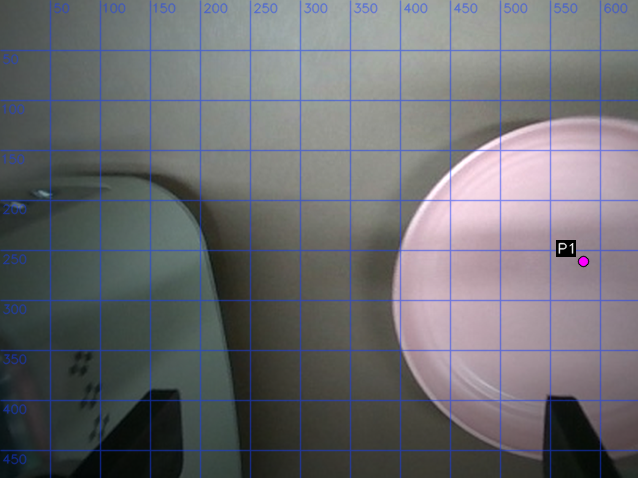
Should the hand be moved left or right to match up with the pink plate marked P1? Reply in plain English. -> Right, that's it.
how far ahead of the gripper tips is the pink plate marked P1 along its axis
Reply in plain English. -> It's 7.3 inches.
